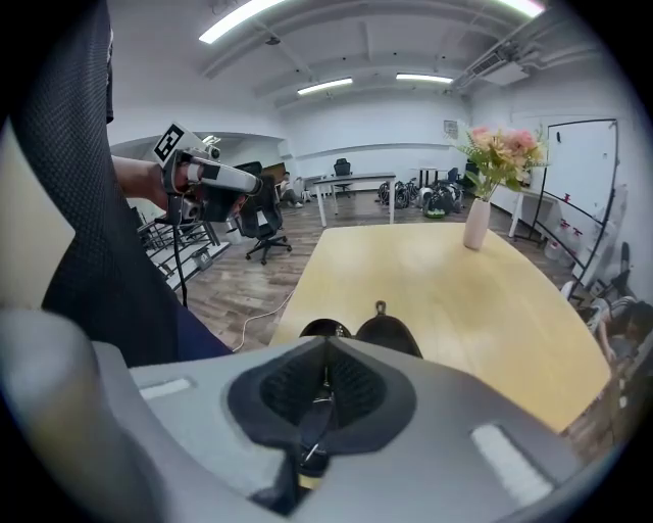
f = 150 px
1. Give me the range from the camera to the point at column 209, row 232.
about 2.46 m
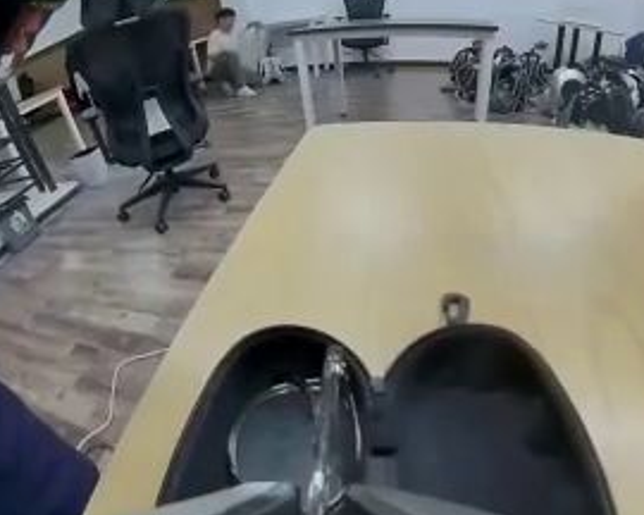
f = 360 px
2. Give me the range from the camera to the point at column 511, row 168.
about 0.37 m
